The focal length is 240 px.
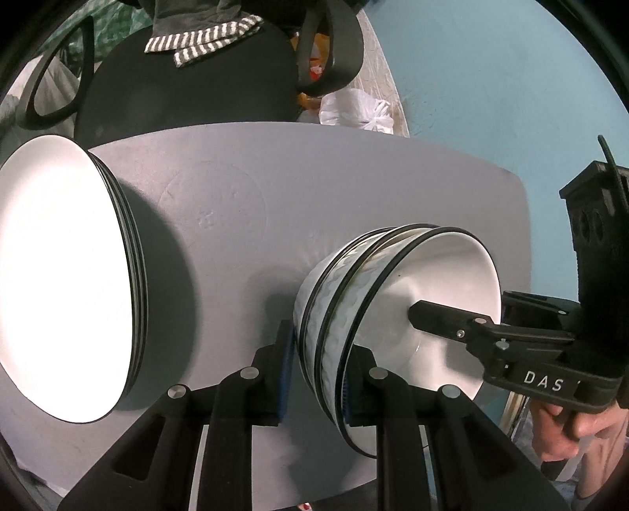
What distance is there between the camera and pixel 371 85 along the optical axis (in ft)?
1.91

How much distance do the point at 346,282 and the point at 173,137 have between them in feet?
0.47

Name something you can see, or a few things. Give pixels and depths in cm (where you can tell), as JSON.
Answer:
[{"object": "white plastic bag", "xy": [358, 110], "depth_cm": 50.9}, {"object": "black chair", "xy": [189, 90], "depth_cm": 29.9}, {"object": "striped cloth", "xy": [201, 39]}, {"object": "grey round table", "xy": [275, 189], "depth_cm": 15.1}]

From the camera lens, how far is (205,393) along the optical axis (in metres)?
0.07

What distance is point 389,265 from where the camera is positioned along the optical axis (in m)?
0.07

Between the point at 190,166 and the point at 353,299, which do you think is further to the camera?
the point at 190,166

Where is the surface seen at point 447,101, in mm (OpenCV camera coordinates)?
(292, -354, 373)

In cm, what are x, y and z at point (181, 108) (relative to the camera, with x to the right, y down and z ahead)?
(-22.3, -26.4, 29.9)

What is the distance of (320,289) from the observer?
9.9 cm

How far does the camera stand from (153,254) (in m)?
0.13

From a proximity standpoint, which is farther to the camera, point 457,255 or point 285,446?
point 285,446

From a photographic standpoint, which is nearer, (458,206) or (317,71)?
(458,206)

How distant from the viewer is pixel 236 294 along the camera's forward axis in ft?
0.48

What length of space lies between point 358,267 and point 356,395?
4.5 centimetres

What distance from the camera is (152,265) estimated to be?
0.13 metres

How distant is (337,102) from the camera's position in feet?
1.68

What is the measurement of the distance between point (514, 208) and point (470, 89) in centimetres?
27.0

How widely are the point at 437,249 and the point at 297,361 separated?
0.11 metres
